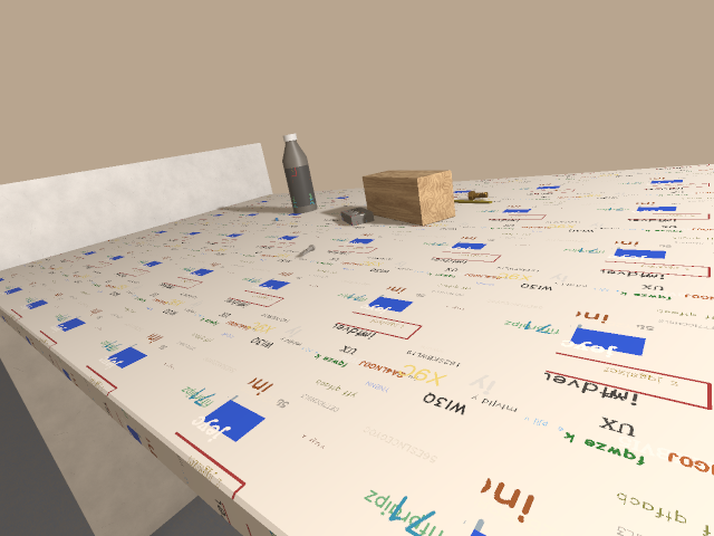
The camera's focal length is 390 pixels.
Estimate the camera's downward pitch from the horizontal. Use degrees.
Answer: 18
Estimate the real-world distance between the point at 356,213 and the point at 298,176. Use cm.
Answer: 24
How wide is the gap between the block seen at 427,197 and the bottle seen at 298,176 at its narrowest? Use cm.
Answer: 20
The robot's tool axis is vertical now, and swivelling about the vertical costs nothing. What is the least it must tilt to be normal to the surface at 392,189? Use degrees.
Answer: 90
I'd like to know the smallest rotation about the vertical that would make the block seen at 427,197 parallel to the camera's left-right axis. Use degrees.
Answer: 64
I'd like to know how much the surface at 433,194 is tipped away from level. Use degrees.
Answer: 90
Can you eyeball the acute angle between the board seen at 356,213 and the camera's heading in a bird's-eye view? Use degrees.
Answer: 14
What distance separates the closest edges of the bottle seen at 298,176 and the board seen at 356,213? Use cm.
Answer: 18
